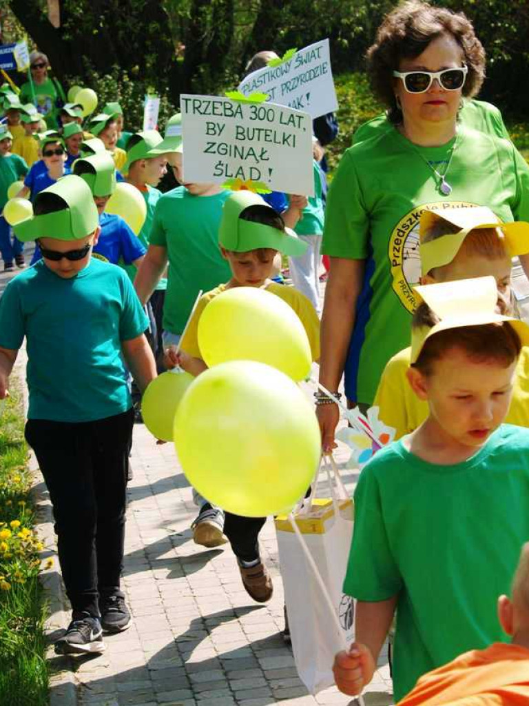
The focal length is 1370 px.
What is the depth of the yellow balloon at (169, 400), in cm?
523.4
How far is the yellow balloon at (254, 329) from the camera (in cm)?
363.7
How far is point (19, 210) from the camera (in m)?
10.078
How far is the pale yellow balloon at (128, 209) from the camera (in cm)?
844.5
